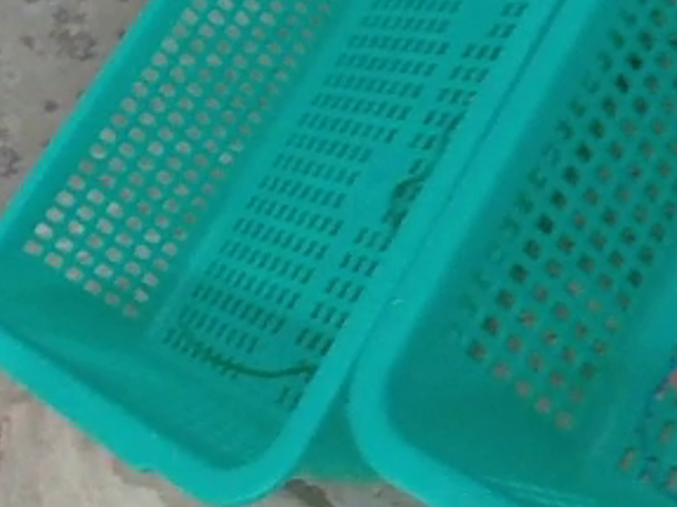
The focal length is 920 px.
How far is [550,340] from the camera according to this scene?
1.135 ft

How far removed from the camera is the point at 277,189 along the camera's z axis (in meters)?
0.53

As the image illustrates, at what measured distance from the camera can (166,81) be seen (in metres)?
0.52

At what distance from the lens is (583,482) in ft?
1.14

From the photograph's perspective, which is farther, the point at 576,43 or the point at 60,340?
the point at 60,340

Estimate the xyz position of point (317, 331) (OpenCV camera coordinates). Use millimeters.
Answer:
(-11, 38, 463)

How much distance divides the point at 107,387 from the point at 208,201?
17.8 cm

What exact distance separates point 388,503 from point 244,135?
249 millimetres

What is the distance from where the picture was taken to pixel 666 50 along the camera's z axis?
1.178 ft

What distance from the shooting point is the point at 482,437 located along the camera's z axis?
12.60 inches

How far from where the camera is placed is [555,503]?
290 mm

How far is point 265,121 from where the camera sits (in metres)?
0.56

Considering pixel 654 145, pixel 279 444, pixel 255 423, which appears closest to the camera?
pixel 279 444

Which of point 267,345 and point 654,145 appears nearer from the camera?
point 654,145

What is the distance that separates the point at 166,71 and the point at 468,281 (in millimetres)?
270

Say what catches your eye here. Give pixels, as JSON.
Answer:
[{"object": "dark green wire", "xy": [265, 373]}]

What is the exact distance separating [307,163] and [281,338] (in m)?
0.11

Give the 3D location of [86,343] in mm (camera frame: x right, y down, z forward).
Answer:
(-136, 48, 491)
